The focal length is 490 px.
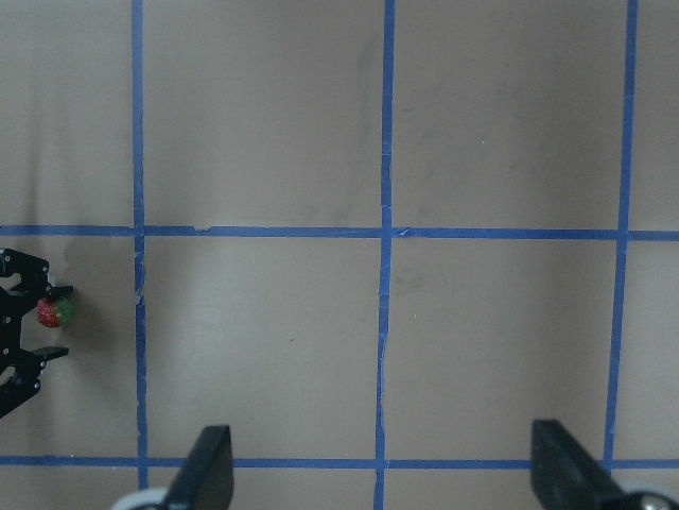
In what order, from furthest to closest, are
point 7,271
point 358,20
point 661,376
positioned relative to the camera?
point 661,376 → point 358,20 → point 7,271

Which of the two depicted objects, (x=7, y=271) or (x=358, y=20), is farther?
(x=358, y=20)

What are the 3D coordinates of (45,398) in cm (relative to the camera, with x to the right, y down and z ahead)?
(-29.9, 14.4, 49.7)

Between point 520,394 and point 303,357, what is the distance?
0.730 ft

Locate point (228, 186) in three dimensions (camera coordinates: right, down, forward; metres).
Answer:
(-0.109, -0.068, 0.480)

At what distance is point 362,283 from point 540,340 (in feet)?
0.618

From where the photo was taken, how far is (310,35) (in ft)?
1.533

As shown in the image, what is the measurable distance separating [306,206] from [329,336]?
13.1cm

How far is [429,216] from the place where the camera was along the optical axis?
0.483 meters

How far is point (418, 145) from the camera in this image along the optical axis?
47.7cm

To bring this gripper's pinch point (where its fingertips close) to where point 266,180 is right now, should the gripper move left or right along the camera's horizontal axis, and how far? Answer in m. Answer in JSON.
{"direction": "left", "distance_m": 0.084}

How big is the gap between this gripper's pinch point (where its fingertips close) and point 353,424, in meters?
0.359

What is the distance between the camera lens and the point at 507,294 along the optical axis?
0.491 m

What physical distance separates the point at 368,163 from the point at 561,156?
0.188m

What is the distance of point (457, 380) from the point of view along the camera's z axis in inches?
19.61

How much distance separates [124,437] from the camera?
50.1cm

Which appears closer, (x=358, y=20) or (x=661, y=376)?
(x=358, y=20)

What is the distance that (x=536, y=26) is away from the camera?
467mm

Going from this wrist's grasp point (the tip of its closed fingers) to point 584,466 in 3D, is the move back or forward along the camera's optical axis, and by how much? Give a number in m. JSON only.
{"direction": "back", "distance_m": 0.043}

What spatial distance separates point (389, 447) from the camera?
50.4 centimetres

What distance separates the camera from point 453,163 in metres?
0.479

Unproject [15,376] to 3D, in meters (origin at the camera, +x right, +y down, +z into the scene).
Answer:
(-0.270, 0.099, 0.407)

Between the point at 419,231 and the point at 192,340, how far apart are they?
0.822 ft

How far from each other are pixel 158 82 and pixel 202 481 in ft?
1.444

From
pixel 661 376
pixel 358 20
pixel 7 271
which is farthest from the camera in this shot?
pixel 661 376

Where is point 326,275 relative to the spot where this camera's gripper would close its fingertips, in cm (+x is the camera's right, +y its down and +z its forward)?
(-2.7, -3.9, 32.7)

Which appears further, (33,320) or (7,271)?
(33,320)
